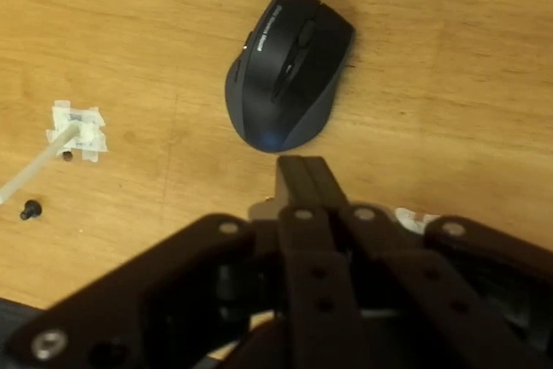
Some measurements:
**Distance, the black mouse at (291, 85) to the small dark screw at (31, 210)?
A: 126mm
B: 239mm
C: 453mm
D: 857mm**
B

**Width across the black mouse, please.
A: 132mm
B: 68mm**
B

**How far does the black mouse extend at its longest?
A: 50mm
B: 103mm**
B

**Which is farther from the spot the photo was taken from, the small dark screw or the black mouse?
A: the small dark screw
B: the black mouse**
A

